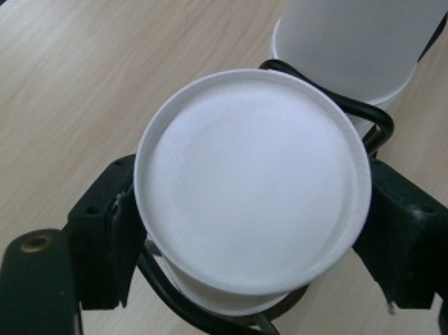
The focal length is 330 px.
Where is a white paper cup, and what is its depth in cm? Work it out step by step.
Location: (251, 172)
Opposite edges: (151, 237), (353, 128)
Span in the image = √((353 - 151)² + (237 - 128)²) = 230 px
Real span ≈ 5.5 cm
Distance from the camera = focal length · real span / span in the image = 330 · 5.5 / 230 = 7.9 cm
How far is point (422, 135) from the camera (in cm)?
26.9
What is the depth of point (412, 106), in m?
0.28
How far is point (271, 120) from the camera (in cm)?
8.3
